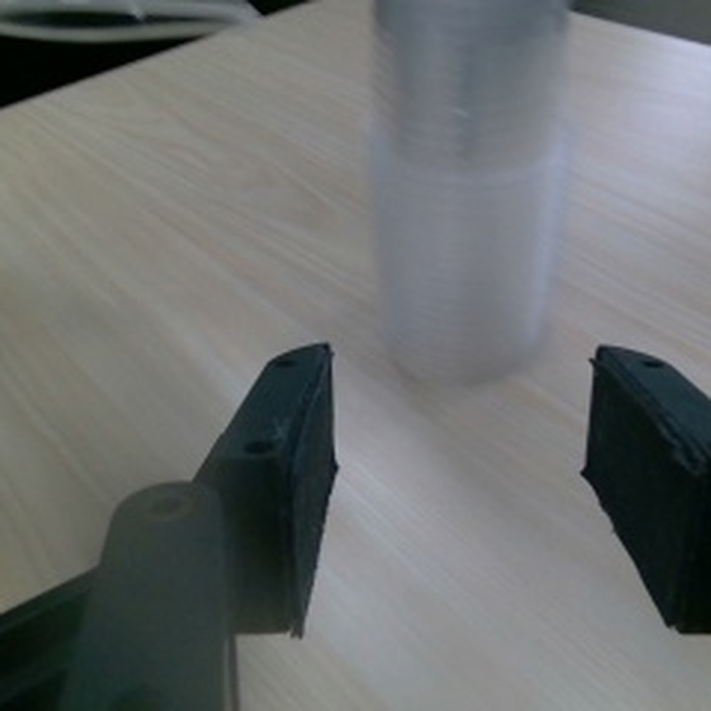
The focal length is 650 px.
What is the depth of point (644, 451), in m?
0.084
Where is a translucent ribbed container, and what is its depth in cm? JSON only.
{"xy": [466, 131], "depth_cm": 18.8}
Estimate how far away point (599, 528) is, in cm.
21.2
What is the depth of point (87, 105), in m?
0.465
